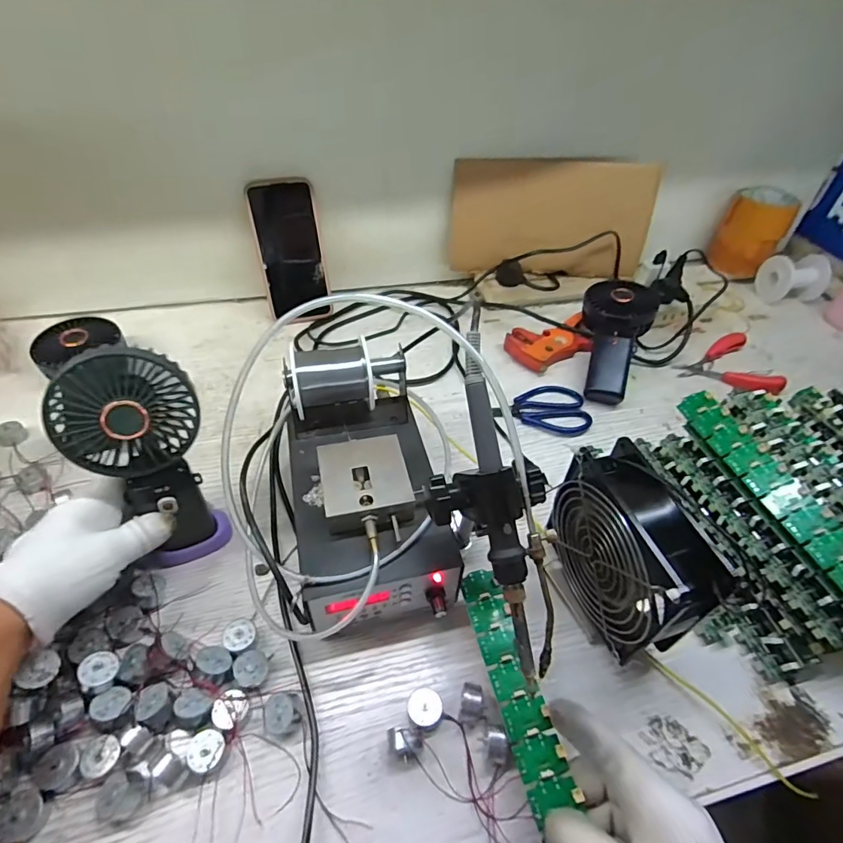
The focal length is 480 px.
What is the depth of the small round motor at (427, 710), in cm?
33.4
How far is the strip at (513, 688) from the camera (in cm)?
31.0
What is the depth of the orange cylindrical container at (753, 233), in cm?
75.9
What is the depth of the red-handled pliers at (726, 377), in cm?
61.1
